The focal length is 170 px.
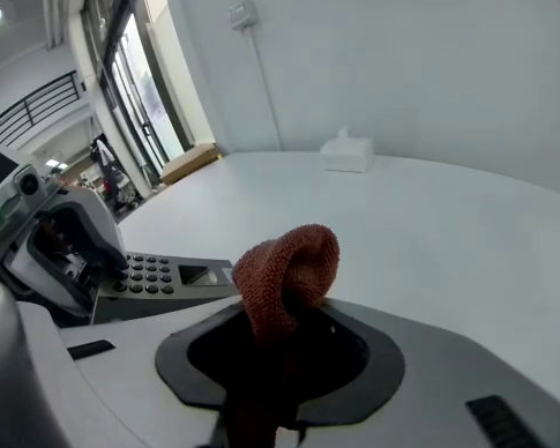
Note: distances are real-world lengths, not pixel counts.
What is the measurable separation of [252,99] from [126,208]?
10.991 feet

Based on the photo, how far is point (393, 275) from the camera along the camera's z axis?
6.51 inches

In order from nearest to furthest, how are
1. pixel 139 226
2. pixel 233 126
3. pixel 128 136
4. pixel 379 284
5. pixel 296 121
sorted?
pixel 379 284 < pixel 139 226 < pixel 296 121 < pixel 233 126 < pixel 128 136

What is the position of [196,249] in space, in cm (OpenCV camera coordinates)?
(-14.8, 4.8, 29.5)

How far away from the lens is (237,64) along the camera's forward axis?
1.561 ft

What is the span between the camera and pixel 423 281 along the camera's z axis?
0.15 metres

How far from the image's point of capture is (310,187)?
0.34 metres

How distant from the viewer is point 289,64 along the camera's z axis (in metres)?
0.40

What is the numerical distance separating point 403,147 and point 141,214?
0.83 m

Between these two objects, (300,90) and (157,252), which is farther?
(300,90)

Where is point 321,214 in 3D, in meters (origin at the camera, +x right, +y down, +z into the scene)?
(0.067, -0.015, 0.276)

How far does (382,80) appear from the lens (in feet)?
1.03

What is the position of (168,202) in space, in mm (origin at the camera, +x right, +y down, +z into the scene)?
(-362, -65, 504)

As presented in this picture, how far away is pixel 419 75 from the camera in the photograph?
25.6 centimetres

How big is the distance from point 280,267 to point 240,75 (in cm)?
72.2

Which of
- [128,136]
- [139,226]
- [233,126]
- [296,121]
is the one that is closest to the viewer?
[139,226]

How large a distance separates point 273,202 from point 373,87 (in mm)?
396

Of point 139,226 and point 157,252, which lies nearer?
point 157,252

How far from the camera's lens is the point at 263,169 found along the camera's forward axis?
492 millimetres

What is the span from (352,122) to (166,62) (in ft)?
5.18

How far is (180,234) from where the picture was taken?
0.34m

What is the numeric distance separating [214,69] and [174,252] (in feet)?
2.34

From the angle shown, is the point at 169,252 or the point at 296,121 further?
the point at 296,121
